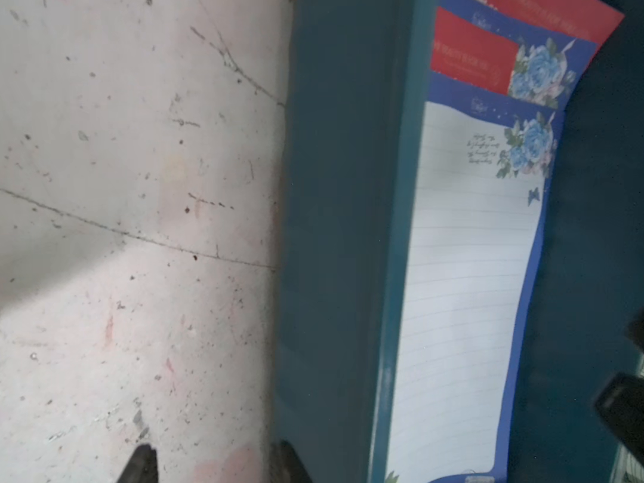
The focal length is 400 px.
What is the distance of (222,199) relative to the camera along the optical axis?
0.153 m

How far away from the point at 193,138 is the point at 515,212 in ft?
0.711

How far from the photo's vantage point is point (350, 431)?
13.3cm

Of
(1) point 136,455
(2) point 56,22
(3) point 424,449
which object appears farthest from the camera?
(3) point 424,449

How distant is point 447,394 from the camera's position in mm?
280

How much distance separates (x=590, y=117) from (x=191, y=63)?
263mm

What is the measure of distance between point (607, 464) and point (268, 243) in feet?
0.905

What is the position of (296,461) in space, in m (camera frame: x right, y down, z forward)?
(-0.006, 0.044, 0.088)

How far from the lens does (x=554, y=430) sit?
1.069 feet

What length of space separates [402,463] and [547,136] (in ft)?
0.675

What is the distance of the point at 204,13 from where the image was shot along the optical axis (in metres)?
0.135

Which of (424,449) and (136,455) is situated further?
(424,449)

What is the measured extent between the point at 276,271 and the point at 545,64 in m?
0.206

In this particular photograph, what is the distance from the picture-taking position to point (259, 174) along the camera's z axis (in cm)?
16.4

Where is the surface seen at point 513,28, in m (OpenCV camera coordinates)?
(0.099, -0.110, 0.257)

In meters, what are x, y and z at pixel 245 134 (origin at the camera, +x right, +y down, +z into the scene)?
(-0.031, -0.039, 0.155)

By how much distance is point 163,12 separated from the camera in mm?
124

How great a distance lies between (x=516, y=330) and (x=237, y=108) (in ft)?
0.816

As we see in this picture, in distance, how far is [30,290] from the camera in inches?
4.23

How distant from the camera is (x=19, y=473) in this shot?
0.113m

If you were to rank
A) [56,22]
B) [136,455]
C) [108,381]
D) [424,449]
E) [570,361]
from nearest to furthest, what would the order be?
[136,455] < [56,22] < [108,381] < [424,449] < [570,361]

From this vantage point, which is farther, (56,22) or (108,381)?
(108,381)

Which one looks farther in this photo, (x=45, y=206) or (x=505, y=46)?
(x=505, y=46)
